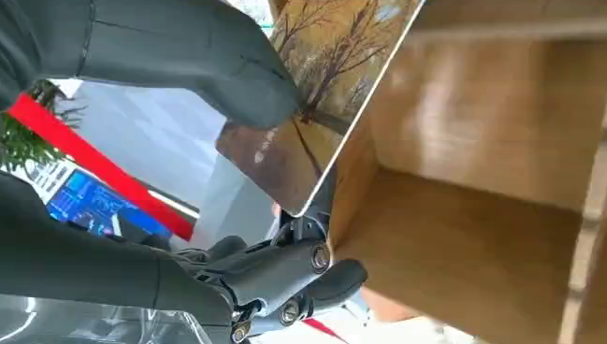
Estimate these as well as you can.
<question>Which has the lower depth value, the spot at 351,227 or the spot at 218,222?</question>
<answer>spot at 351,227</answer>
<question>Of the two, the spot at 520,199 and the spot at 600,329, which one is farther back?</question>
<answer>spot at 520,199</answer>
<question>From the camera, how far is the spot at 373,121 (cm)? Round it. Leave out the unit.</question>
<answer>20</answer>
<question>Please compute the straight-line distance between the spot at 365,167 and the spot at 218,222. In cm, please. Round it. Leave out the unit.</question>
<answer>94</answer>
<question>Depth reading at the spot at 365,167 (cm)? Round it. Leave out the unit.</question>
<answer>20</answer>
<question>Say the depth of the spot at 500,306. In cm, please. Round it. Leave out the unit.</question>
<answer>16</answer>
<question>Checking: how far is the spot at 600,329 from the spot at 373,121 (cm)? Round it. Leave out the unit.</question>
<answer>12</answer>
